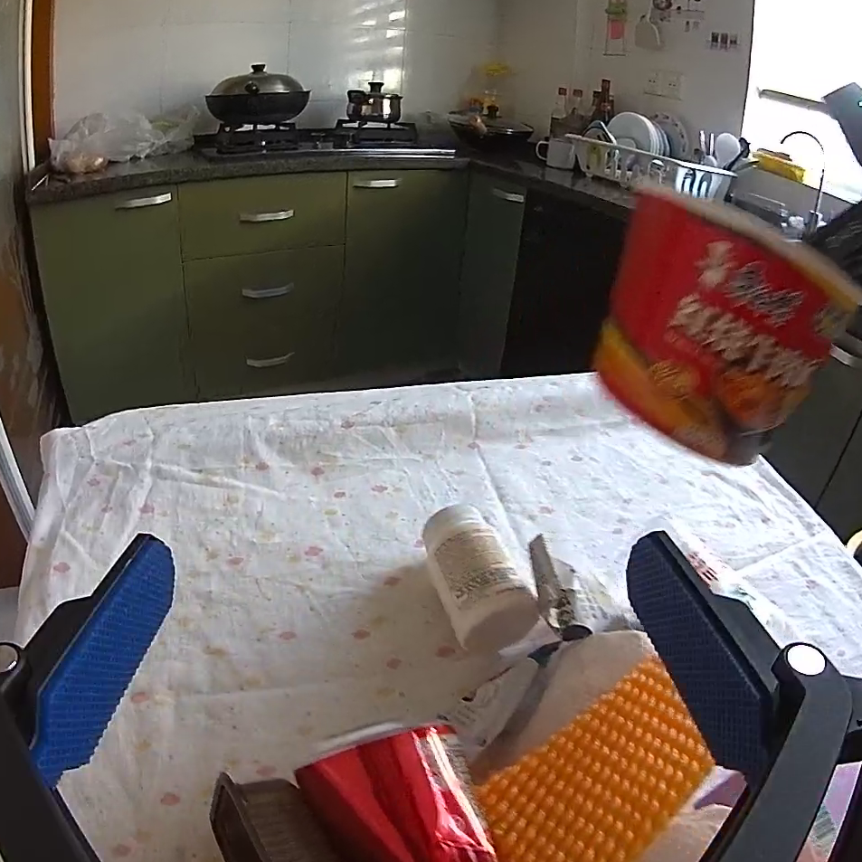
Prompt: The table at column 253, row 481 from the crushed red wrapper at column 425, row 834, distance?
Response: 28 centimetres

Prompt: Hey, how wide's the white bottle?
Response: 5 centimetres

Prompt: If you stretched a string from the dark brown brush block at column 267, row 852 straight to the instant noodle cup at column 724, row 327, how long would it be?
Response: 25 centimetres

